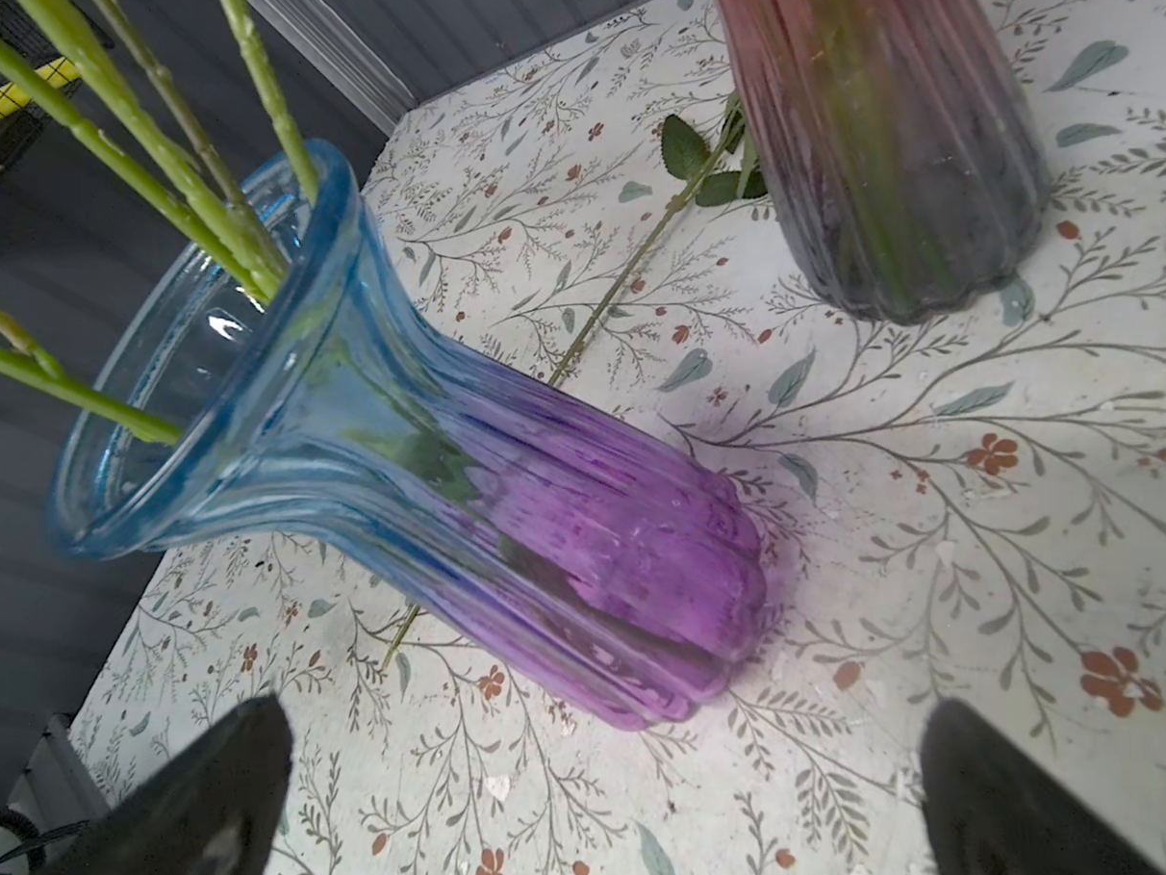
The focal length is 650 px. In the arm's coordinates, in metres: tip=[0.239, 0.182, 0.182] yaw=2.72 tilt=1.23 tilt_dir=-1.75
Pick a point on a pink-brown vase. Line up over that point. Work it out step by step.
Pink-brown vase: pixel (890, 126)
Going straight down, the gripper lands at: (905, 841)
Gap right in the image ≈ 0.074 m (measured parallel to the ground, though from here the point appears left of the landing spot)
Gap up in the image ≈ 0.173 m
Image right, in the arm's axes = (cos(yaw), sin(yaw)) = (cos(2.72), sin(2.72)) = (-0.912, 0.409)
Image up, in the arm's axes = (-sin(yaw), cos(yaw)) = (-0.409, -0.912)
Move = gap right × image right + gap up × image up = 0.074 × (-0.912, 0.409) + 0.173 × (-0.409, -0.912) = (-0.138, -0.128) m
Goal = tip + move = (0.239, 0.182) + (-0.138, -0.128) = (0.101, 0.054) m
Length of the move = √((-0.138)² + (-0.128)²) = 0.188 m
Already lined up (within 0.02 m)? 0.188 ≥ 0.02, so no
